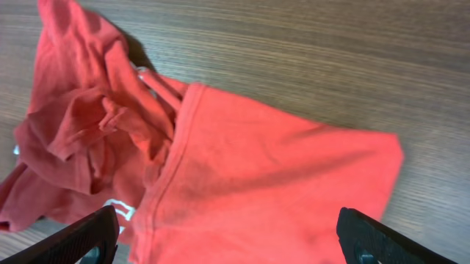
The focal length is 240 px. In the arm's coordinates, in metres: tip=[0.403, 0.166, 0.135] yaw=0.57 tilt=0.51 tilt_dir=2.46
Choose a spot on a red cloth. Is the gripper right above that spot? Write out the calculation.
Red cloth: pixel (236, 175)
Where the gripper would land: (257, 174)
Offset right in the picture ≈ -0.021 m
Offset up in the picture ≈ -0.002 m
Picture right, in the arm's axes = (cos(yaw), sin(yaw)) = (cos(0.57), sin(0.57)) = (0.842, 0.540)
Picture up, in the arm's axes = (-sin(yaw), cos(yaw)) = (-0.540, 0.842)
Move = offset right × picture right + offset up × picture up = -0.021 × (0.842, 0.540) + (-0.002) × (-0.540, 0.842) = (-0.017, -0.013) m
Target = tip + move = (0.403, 0.166) + (-0.017, -0.013) = (0.386, 0.153) m
Distance to move = √((-0.017)² + (-0.013)²) = 0.021 m
Lined up (within 0.02 m)? 0.021 ≥ 0.02, so no
